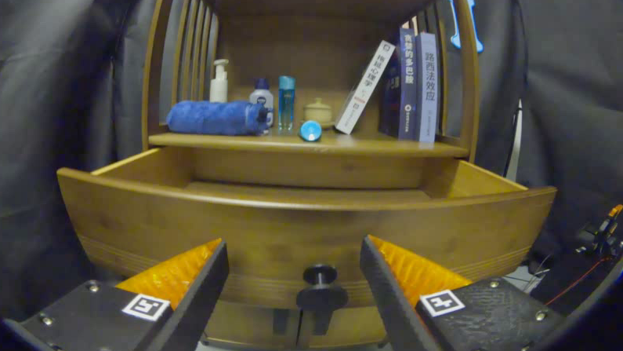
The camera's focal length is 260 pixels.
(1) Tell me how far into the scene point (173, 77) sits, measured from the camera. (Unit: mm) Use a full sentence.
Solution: Along the camera's viewing axis, point (173, 77) is 405 mm out.
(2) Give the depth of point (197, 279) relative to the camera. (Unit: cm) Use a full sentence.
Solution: Point (197, 279) is at a depth of 9.9 cm.
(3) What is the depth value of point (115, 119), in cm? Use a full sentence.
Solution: The camera sees point (115, 119) at a depth of 62.2 cm.
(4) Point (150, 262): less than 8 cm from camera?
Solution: no
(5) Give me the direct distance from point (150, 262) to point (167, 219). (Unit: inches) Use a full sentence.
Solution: A string stretched from point (150, 262) to point (167, 219) would measure 2.5 in.
